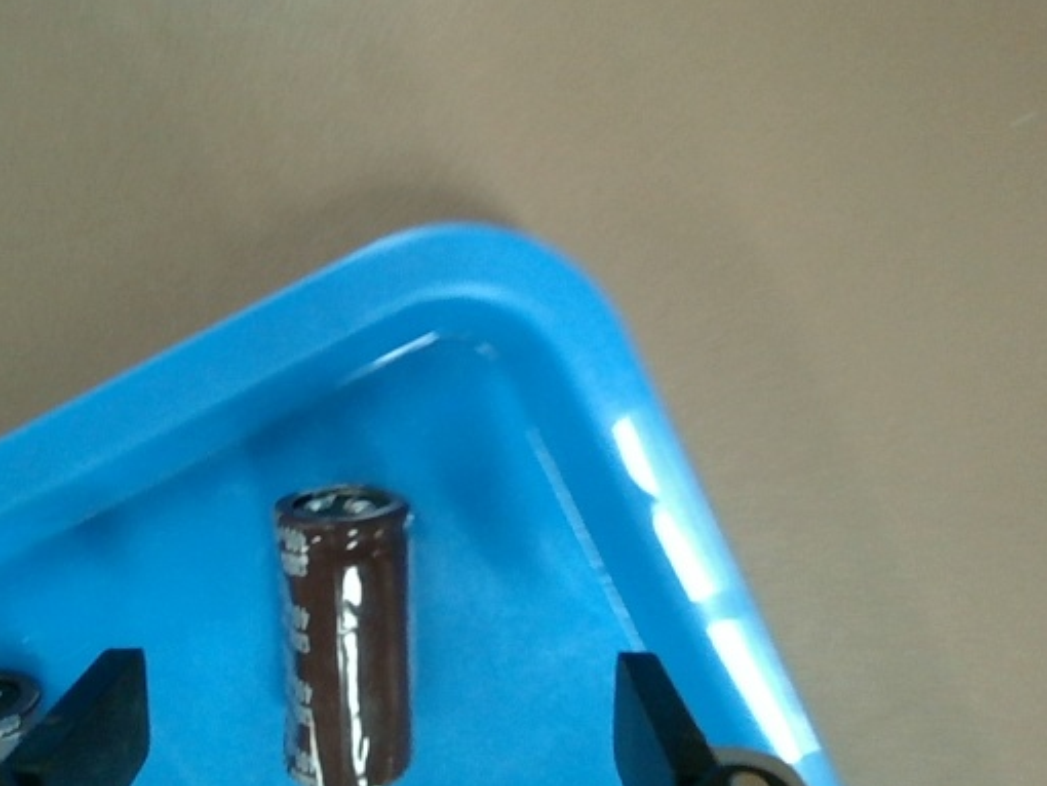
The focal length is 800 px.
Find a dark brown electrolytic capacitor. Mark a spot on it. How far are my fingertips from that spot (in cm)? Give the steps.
Where the fingertips would meet: pixel (381, 695), depth: about 16.4 cm
Dark brown electrolytic capacitor: pixel (345, 643), depth: about 16.4 cm
Forward = object depth - fingertip depth = 16.4 - 16.4 = 0.0 cm
Right of the fingertips: about -0.7 cm
Down from the fingertips: about -1.1 cm
Distance = sqrt(forward^2 + right^2 + down^2) = sqrt(0.0^2 + (-0.7)^2 + (-1.1)^2) = 1.3 cm
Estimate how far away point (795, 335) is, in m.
0.185
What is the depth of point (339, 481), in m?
0.187
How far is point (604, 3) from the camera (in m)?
0.174
